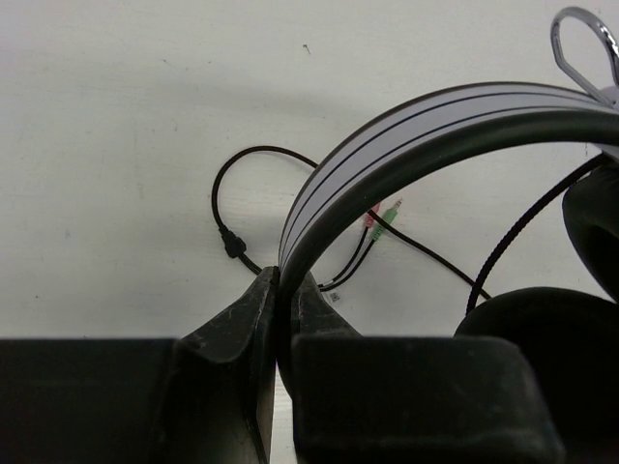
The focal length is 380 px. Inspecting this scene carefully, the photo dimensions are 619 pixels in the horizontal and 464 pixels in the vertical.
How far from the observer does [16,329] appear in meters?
0.28

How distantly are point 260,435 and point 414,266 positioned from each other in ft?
0.97

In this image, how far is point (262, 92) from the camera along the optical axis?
13.27 inches

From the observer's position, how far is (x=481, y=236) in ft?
1.22

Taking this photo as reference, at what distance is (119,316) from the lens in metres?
0.30

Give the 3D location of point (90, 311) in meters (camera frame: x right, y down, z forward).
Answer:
(-0.166, 0.060, 0.296)

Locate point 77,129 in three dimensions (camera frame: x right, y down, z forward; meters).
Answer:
(-0.181, -0.086, 0.304)

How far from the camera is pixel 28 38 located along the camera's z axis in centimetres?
30.1

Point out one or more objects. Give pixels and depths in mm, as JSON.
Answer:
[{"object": "thin black-and-white headband", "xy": [425, 126], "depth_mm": 103}]

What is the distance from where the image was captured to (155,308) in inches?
12.02

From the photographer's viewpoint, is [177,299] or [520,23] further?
[520,23]

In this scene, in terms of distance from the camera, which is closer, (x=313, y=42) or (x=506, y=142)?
(x=506, y=142)

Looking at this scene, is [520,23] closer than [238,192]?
No

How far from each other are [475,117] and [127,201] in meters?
0.28

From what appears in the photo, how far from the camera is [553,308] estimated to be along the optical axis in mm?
184

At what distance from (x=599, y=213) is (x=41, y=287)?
0.35m

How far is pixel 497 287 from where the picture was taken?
1.213ft

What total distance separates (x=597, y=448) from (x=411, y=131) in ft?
0.47
